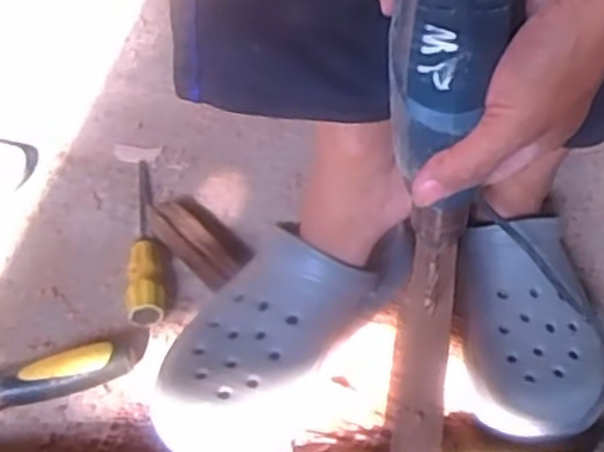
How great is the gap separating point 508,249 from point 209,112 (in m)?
0.402

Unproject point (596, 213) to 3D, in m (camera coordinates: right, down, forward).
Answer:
(0.298, -0.013, 0.775)

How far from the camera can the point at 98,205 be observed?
0.815 m

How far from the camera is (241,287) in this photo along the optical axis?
62.6cm

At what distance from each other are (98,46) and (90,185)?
0.654m

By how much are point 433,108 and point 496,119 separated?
34 millimetres

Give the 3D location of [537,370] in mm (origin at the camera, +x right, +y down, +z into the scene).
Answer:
(184, 112, 611)

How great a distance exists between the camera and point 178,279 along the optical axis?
0.755 metres

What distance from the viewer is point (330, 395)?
0.645 metres

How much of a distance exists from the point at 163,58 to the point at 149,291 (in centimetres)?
35.0

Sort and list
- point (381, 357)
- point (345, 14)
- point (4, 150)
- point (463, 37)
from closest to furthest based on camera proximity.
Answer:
point (463, 37)
point (345, 14)
point (381, 357)
point (4, 150)

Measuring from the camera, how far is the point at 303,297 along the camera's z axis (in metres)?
0.595

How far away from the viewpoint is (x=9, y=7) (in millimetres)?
1236

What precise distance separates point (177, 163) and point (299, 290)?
301 mm

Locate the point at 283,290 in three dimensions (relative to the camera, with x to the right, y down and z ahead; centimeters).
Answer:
(-1.2, 4.7, 60.3)

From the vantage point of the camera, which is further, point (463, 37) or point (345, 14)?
point (345, 14)

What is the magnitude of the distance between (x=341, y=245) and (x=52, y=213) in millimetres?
354

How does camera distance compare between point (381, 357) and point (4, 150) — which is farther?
point (4, 150)

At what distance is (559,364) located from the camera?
2.012 feet

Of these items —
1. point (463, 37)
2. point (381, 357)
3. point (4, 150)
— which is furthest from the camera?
point (4, 150)

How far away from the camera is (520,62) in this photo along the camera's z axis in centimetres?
34.5

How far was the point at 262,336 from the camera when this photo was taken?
1.925 ft
